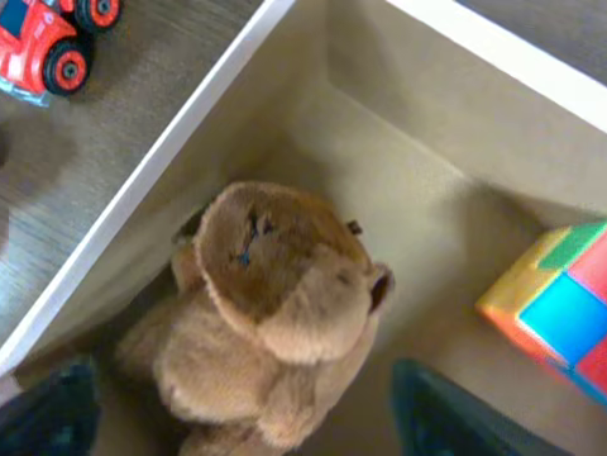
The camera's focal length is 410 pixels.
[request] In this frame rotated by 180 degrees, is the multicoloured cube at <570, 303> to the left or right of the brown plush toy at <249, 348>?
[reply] left
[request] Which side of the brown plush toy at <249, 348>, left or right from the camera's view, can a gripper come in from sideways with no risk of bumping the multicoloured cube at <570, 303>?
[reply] left
